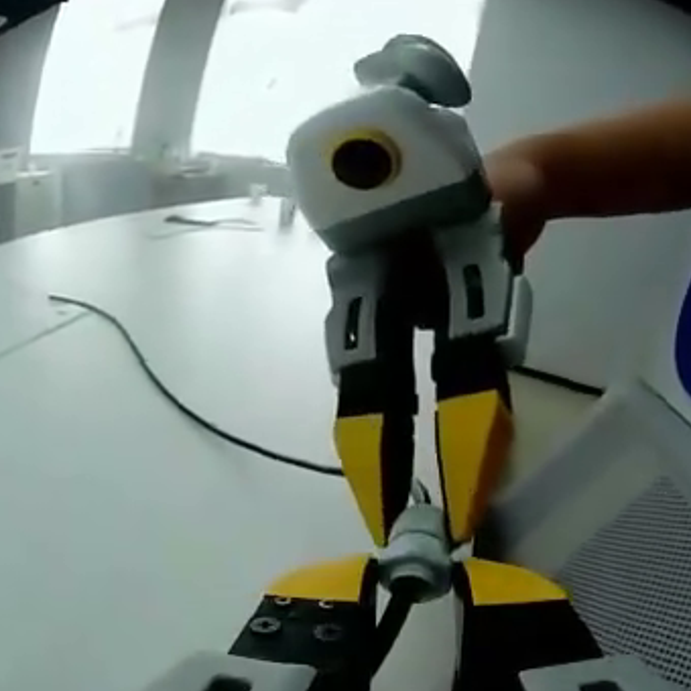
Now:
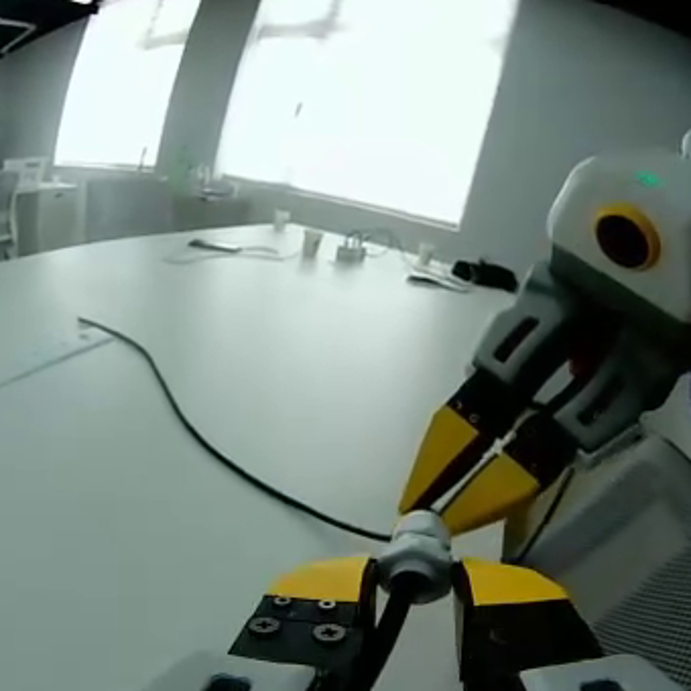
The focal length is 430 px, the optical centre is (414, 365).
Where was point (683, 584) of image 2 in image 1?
[670, 527]
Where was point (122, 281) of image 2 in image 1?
[99, 259]
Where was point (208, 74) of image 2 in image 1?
[180, 52]
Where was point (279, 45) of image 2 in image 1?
[251, 21]
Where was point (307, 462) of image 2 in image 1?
[284, 420]
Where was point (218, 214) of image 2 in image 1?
[195, 190]
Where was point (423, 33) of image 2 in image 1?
[397, 2]
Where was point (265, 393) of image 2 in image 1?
[241, 356]
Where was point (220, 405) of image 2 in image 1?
[197, 369]
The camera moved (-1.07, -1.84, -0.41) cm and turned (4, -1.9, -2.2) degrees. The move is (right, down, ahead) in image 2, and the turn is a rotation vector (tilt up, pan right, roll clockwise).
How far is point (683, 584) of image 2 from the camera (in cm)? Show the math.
In image 1: (670, 527)
Lens distortion: too large to triangulate
Depth ≈ 20.6 cm
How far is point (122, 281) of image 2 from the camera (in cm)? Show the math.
In image 1: (99, 259)
Lens distortion: too large to triangulate
Depth ≈ 74.0 cm
